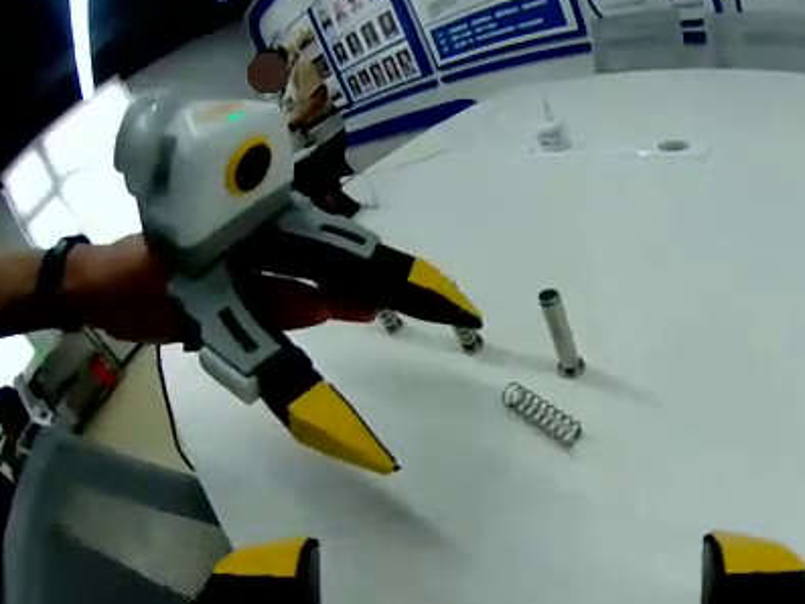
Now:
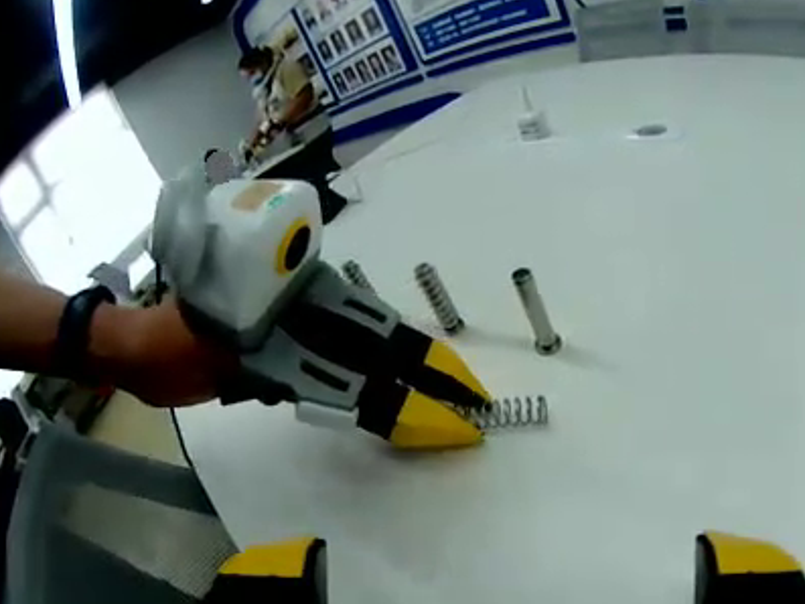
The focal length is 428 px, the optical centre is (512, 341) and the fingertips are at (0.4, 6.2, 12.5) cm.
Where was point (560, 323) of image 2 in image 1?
[583, 345]
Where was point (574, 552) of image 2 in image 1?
[593, 571]
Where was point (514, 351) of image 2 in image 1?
[537, 372]
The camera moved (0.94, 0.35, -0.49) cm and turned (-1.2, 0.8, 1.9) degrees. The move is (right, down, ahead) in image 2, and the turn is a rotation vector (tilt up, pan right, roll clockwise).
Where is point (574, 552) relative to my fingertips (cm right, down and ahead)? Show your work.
Match in image 1: (593, 571)
Lens distortion: too large to triangulate
Depth by eye ≈ 17.2 cm
Right of the camera ≈ 2.8 cm
Down from the camera ≈ 9.4 cm
Offset = (right, down, depth) − fingertips = (2.8, 9.4, 17.2) − (0.4, 6.2, 12.5) = (2.4, 3.2, 4.7) cm
Between the fingers? no
